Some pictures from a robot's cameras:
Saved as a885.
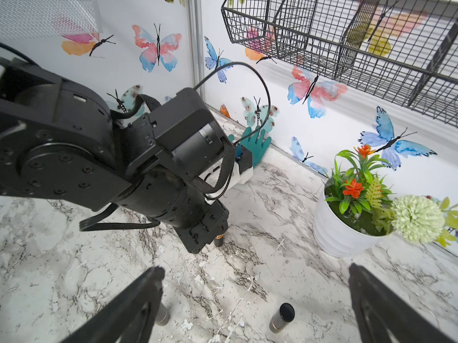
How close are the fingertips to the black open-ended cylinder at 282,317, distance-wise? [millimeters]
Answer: 194 millimeters.
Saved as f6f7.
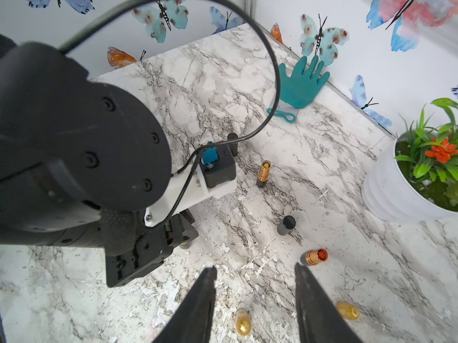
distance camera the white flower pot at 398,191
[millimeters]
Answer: 273 millimeters.
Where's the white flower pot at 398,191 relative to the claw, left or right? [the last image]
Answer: Right.
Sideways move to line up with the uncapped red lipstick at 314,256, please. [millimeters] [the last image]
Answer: Right by 85 millimeters.
